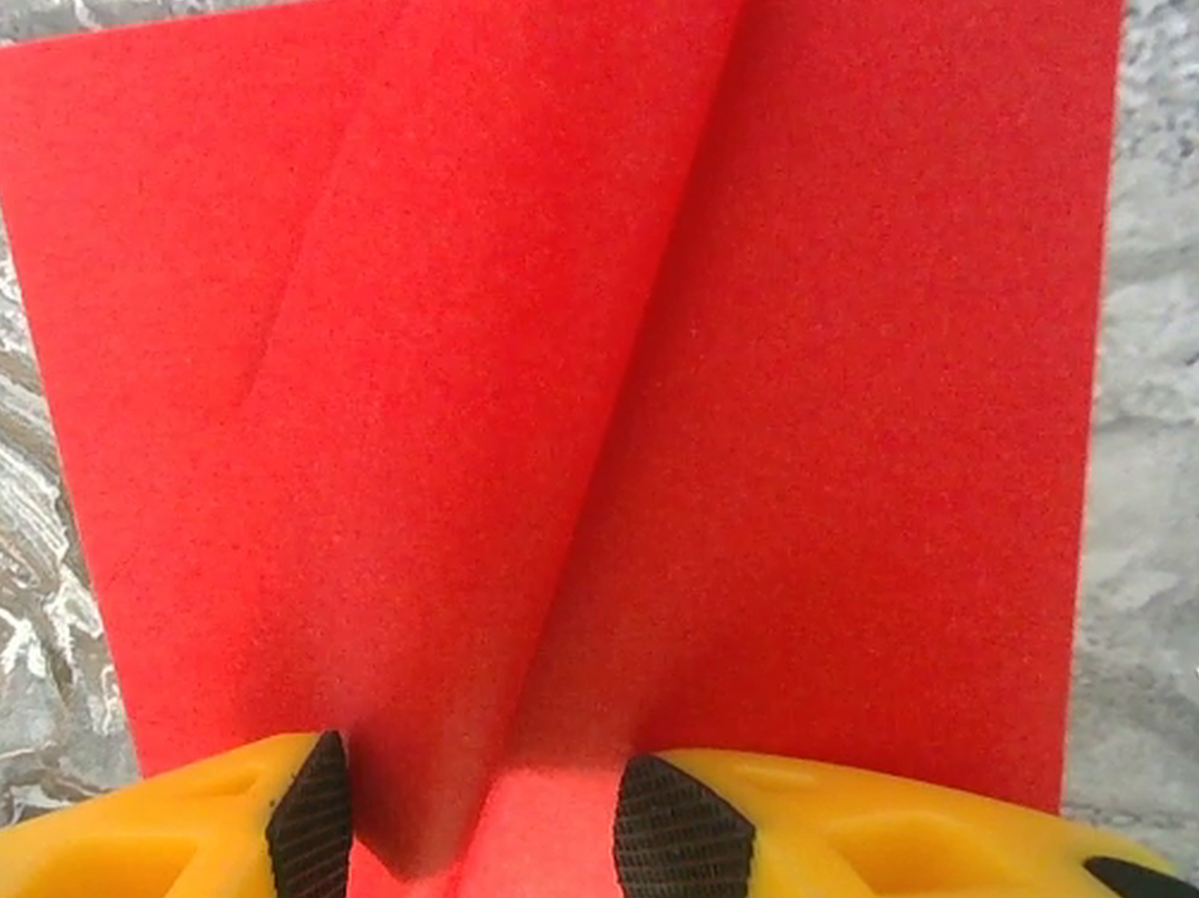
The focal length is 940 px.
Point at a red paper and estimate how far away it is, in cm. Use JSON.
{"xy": [459, 474], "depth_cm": 7.3}
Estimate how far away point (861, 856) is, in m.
0.07
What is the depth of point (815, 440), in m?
0.07
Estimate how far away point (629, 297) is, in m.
0.07
